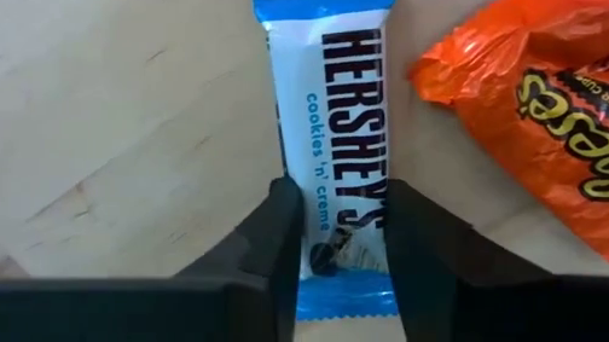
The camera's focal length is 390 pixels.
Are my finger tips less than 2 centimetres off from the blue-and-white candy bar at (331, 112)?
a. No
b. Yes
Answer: a. No
